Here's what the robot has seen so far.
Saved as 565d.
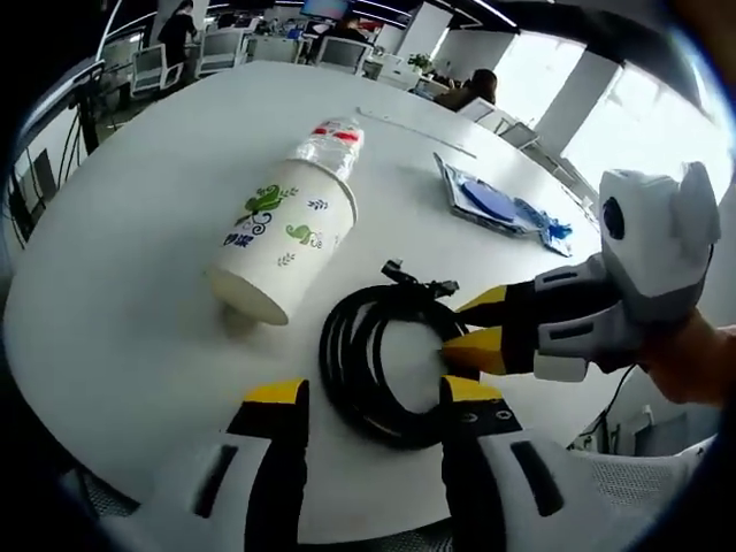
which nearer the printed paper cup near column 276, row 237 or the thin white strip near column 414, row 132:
printed paper cup
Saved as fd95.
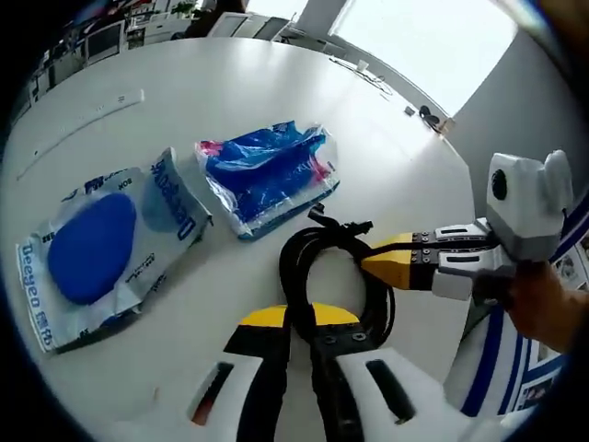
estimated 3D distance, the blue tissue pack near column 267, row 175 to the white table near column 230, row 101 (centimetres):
17.2
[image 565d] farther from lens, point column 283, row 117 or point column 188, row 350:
point column 283, row 117
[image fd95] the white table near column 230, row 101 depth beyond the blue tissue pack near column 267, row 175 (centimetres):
7.3
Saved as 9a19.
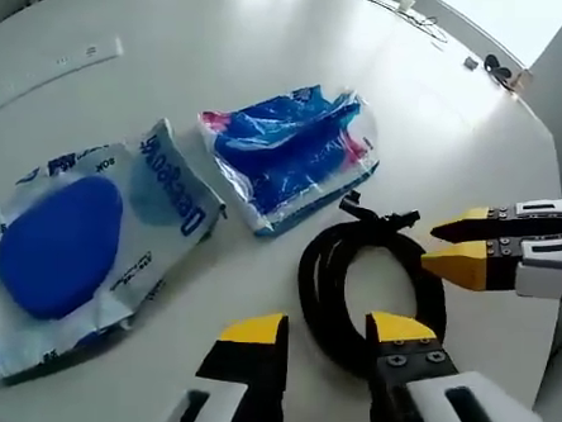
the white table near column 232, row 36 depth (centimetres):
30.3
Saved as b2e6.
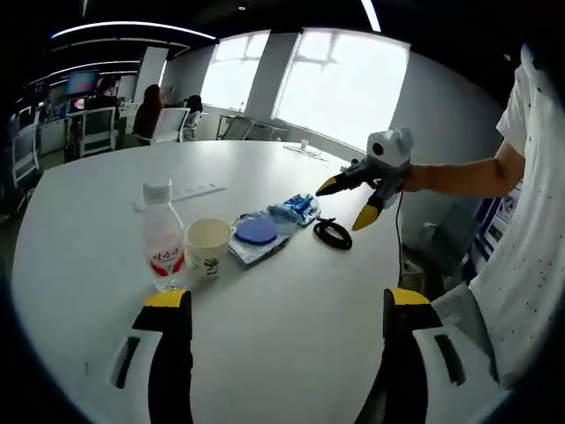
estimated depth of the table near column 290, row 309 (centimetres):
26.8
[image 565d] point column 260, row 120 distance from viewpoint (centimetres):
27.7
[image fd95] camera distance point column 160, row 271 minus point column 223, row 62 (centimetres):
-23.0
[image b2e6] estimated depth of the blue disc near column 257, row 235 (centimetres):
39.5
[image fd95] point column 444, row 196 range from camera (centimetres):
37.6
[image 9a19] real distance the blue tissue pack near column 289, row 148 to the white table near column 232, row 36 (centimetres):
24.1
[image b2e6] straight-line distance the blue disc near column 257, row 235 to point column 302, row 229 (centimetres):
14.2
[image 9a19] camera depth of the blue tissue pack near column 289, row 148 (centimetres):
18.1
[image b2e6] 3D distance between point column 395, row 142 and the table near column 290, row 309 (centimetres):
32.0
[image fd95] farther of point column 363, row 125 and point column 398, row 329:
point column 363, row 125
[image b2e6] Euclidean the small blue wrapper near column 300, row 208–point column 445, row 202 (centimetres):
229.2
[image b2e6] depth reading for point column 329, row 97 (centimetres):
222.2
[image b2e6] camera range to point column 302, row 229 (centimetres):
49.1
